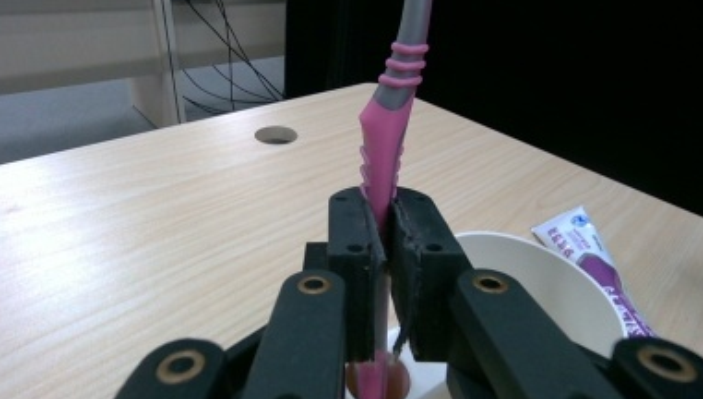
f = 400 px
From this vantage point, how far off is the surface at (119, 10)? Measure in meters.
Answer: About 1.272 meters from the camera.
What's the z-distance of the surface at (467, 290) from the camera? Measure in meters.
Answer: Somewhere near 0.068 meters.
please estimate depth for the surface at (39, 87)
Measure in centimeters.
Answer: 123.9 centimeters or so.
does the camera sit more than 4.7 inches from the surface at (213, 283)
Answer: Yes.
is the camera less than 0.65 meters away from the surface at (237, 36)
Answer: No.
